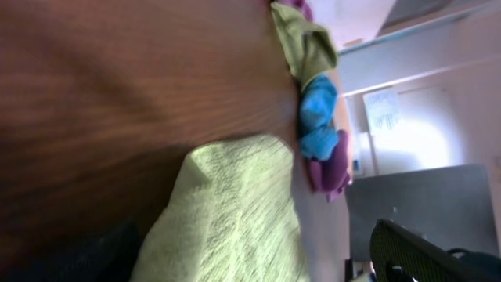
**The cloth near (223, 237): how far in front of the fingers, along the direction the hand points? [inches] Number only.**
2

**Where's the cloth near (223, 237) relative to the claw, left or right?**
left

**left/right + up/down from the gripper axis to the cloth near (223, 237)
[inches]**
left by 1, then down by 2

